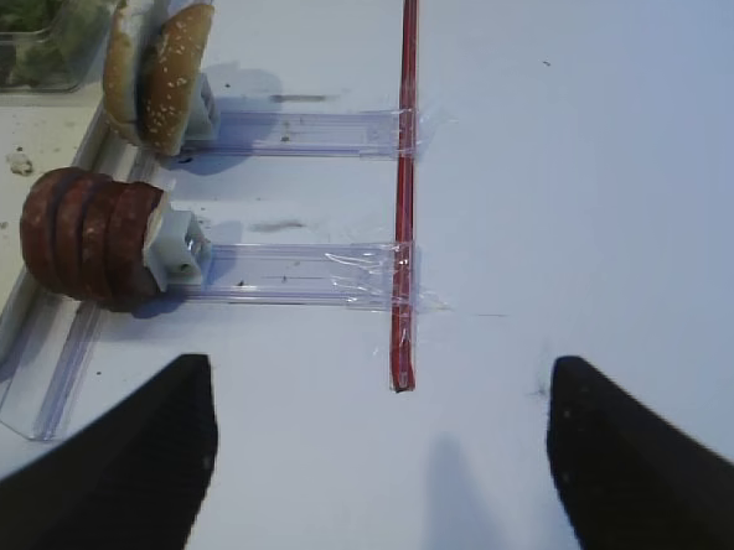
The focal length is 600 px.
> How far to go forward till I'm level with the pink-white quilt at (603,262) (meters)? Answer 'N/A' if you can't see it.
N/A
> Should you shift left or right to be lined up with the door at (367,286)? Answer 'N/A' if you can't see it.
N/A
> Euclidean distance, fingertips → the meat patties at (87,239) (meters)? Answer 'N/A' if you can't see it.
0.200 metres.
